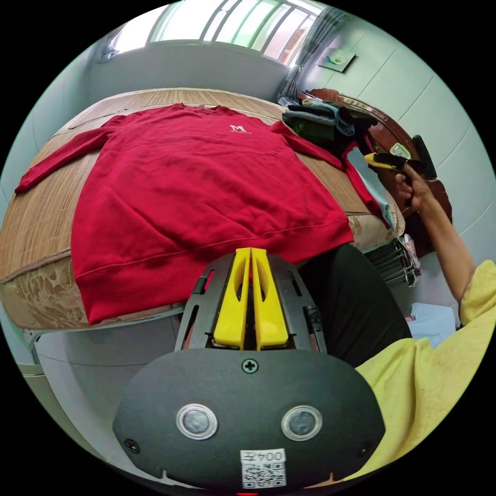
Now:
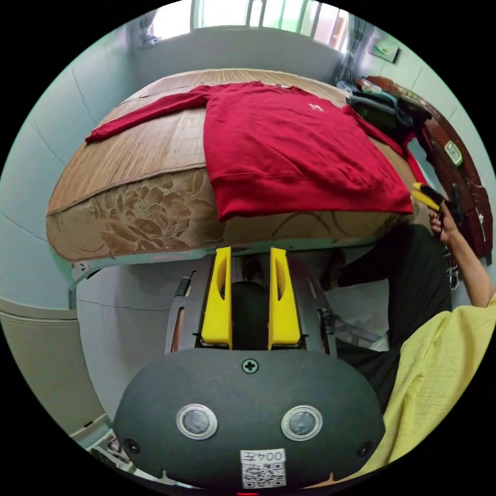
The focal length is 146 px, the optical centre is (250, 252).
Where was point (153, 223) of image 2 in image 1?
[57, 310]
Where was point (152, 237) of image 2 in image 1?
[63, 320]
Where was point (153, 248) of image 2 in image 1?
[69, 326]
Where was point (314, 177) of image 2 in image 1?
[192, 248]
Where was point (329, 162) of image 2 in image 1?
[224, 214]
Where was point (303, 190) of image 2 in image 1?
[175, 274]
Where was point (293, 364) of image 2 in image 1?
on the gripper
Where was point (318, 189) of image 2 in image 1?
[199, 265]
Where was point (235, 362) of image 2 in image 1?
on the gripper
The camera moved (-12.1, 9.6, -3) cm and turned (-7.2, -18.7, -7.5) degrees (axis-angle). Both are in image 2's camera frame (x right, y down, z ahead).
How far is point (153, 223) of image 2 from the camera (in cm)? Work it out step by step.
Same point in image 1: (57, 310)
Lens distortion: too large to triangulate
Estimated depth: about 23.7 cm
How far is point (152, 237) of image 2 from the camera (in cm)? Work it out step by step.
Same point in image 1: (63, 320)
Lens distortion: too large to triangulate
Estimated depth: about 26.1 cm
